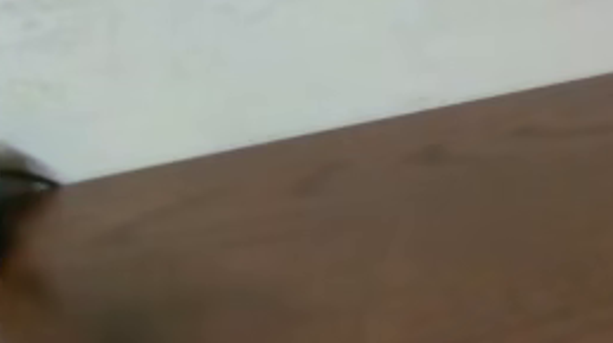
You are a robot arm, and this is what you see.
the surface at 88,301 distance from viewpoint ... 0.46 m
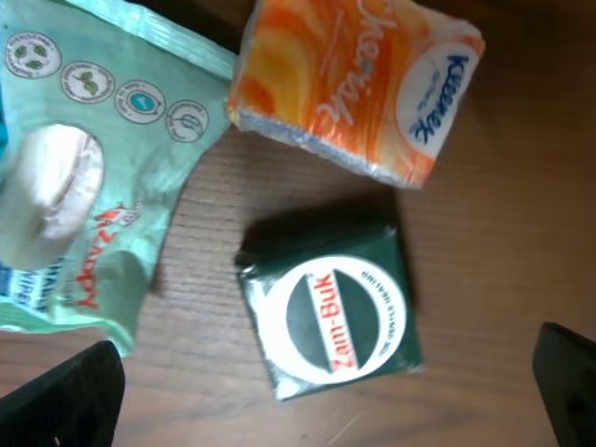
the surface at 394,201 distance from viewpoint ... 0.17 m
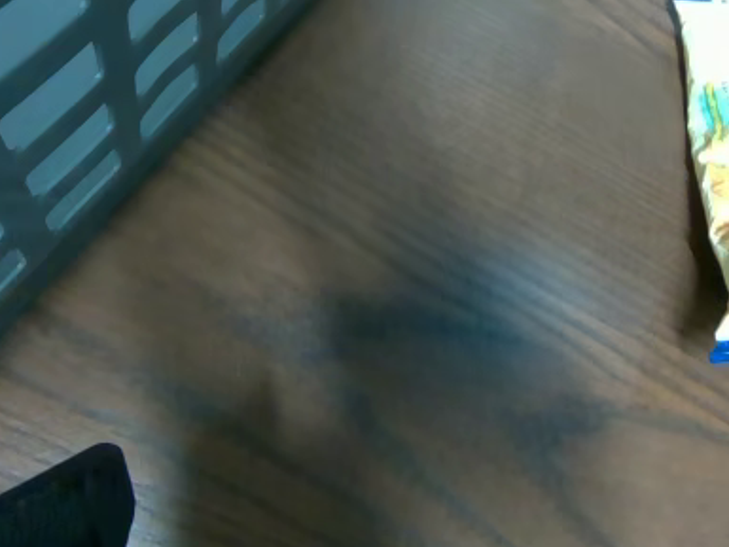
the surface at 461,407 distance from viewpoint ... 0.21 m
